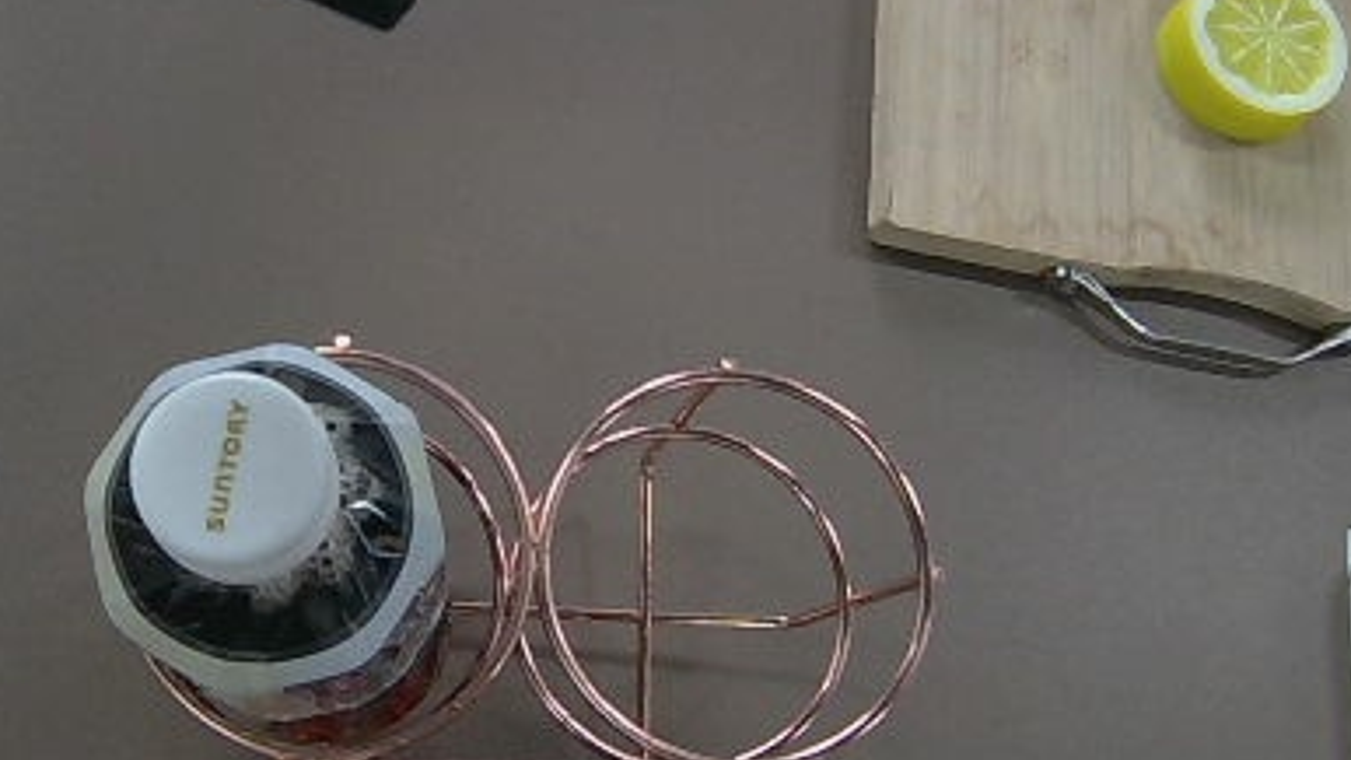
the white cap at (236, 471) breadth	1.3 inches.
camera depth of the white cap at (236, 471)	10.8 inches.
